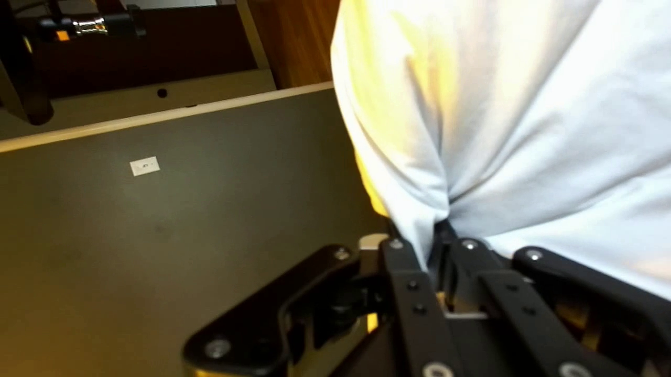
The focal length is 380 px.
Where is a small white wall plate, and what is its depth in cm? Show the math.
Pixel: (144, 166)
Edges: (132, 169), (157, 163)
Apparent span = sqrt((157 - 132)^2 + (169 - 163)^2) = 26 px
Actual span ≈ 12.4 cm
Depth = focal length * actual span / apparent span = 380 * 12.4 / 26 = 181.2 cm
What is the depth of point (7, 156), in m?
1.771
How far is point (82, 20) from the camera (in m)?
0.403
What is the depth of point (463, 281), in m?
0.114
